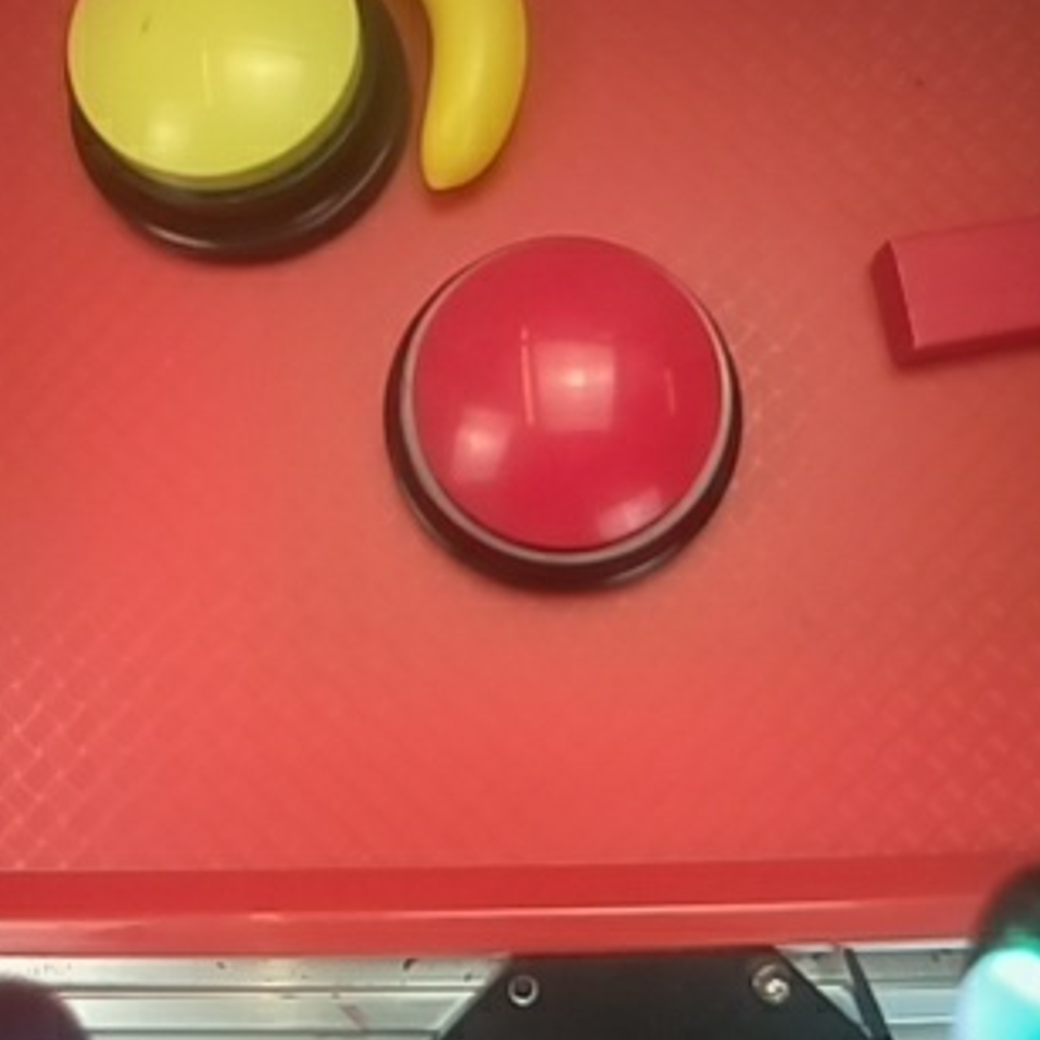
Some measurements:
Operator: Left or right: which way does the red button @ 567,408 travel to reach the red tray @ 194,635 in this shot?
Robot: Left
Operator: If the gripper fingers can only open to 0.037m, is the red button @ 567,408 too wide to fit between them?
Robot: Yes
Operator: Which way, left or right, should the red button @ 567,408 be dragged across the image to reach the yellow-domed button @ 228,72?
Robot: Left
